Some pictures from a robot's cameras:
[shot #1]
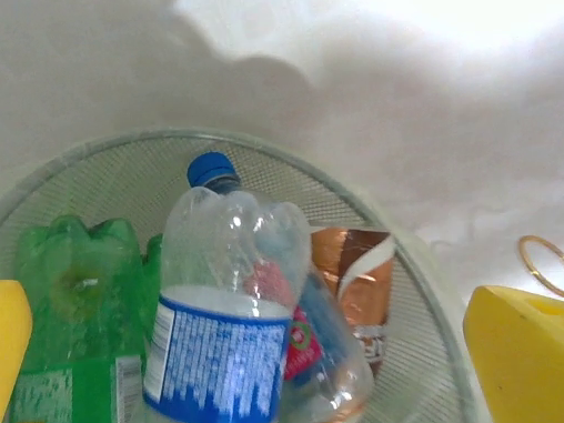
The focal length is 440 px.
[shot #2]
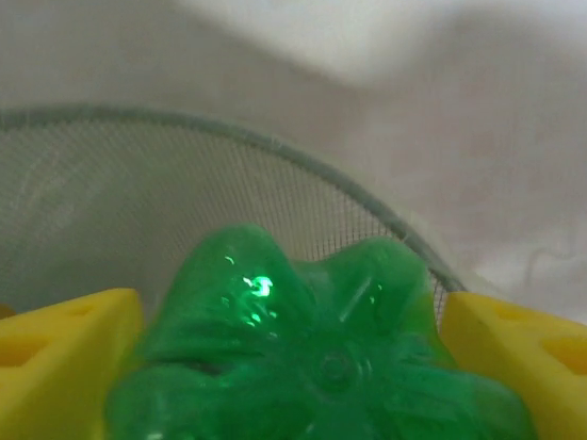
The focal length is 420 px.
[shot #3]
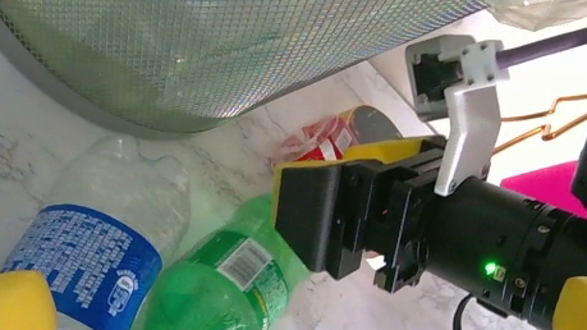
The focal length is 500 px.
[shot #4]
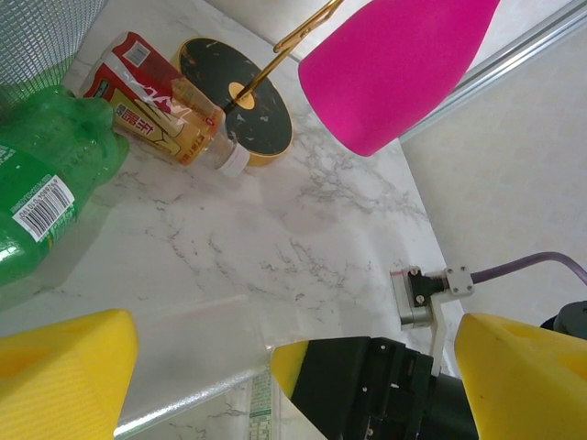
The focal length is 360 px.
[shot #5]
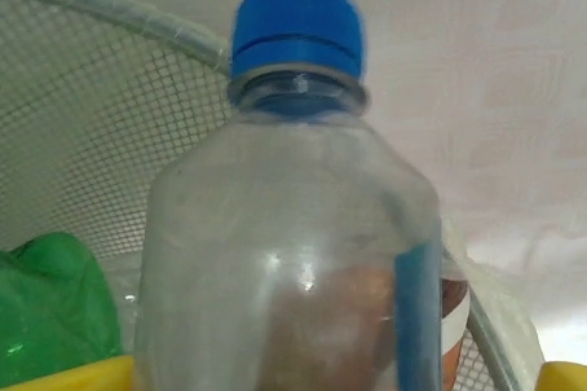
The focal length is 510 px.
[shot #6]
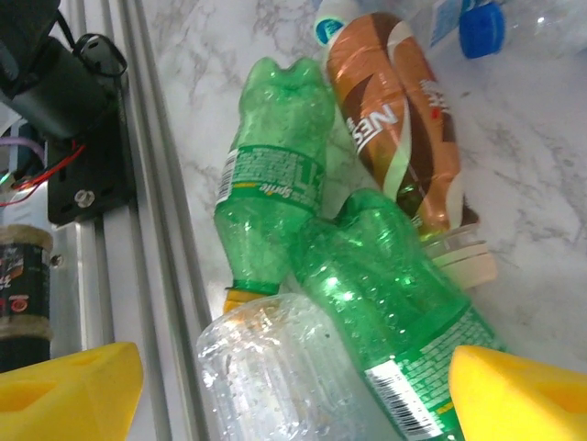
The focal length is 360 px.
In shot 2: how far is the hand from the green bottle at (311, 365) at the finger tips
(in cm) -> Approximately 2.4 cm
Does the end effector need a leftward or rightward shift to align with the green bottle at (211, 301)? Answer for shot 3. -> Left
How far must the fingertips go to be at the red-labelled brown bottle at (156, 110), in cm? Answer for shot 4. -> Approximately 22.3 cm
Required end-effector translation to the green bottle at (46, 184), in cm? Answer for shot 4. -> 12.2 cm left, then 0.2 cm up, then 8.9 cm forward
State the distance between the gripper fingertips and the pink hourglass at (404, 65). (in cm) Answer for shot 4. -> Approximately 16.5 cm
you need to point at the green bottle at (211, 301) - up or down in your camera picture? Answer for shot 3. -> Down
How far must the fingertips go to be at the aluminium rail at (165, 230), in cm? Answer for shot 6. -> Approximately 19.2 cm
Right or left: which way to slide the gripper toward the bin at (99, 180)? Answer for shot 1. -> Left
